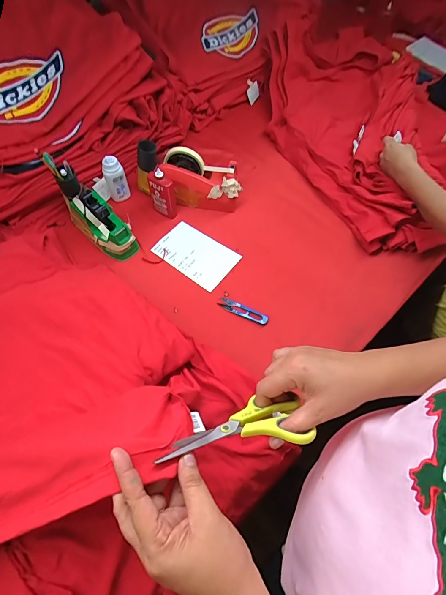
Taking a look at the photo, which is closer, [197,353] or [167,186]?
[197,353]

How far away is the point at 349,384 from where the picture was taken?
0.350 meters

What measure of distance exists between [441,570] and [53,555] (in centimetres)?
45.6

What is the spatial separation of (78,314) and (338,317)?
47.9cm

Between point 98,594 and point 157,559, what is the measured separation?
0.797 feet

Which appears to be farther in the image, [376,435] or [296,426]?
[296,426]

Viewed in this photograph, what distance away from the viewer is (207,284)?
0.664m

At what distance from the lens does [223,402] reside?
51.8cm

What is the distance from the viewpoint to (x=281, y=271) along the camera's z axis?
69.2cm

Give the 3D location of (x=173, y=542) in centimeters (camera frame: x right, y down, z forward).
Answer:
(-4.1, 20.3, 27.0)

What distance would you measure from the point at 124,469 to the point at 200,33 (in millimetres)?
992

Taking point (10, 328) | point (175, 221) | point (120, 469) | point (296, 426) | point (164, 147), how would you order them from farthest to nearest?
1. point (164, 147)
2. point (175, 221)
3. point (10, 328)
4. point (296, 426)
5. point (120, 469)

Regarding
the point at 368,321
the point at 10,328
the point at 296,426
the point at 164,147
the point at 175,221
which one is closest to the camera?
the point at 296,426

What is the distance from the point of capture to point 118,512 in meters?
0.291

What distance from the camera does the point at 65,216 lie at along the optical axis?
72.1 cm

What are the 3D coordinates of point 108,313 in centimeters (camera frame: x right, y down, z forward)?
(-18.9, 2.6, 53.8)

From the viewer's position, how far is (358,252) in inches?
28.03

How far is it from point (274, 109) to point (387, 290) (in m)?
0.568

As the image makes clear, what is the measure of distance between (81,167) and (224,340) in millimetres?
499

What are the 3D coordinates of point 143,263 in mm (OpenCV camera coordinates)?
(-166, -72, 684)

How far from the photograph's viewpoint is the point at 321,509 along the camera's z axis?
33.3cm

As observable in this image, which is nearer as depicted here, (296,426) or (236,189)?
(296,426)

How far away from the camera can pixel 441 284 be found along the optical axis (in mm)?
808
